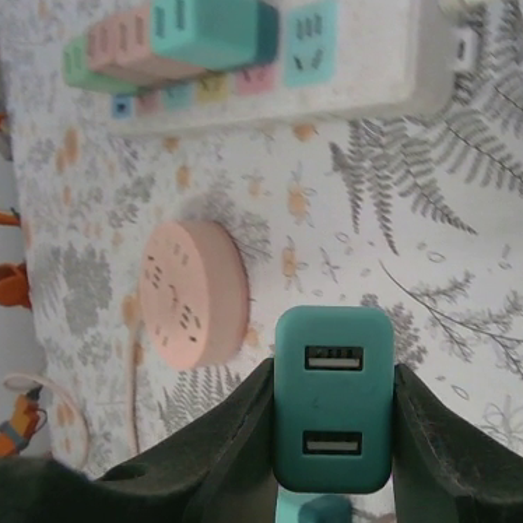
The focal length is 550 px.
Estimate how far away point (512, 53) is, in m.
0.21
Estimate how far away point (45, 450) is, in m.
0.79
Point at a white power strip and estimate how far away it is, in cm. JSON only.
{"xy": [369, 46], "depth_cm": 21.7}
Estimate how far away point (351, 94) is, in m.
0.23
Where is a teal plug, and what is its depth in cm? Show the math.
Location: (332, 448)
Endpoints: (332, 491), (335, 308)
Size in pixels = √((335 − 332)² + (491 − 308)²) = 183 px
Actual size ≈ 4.0 cm
Distance from the camera = focal length × actual size ÷ size in pixels = 550 × 4.0 ÷ 183 = 12.0 cm
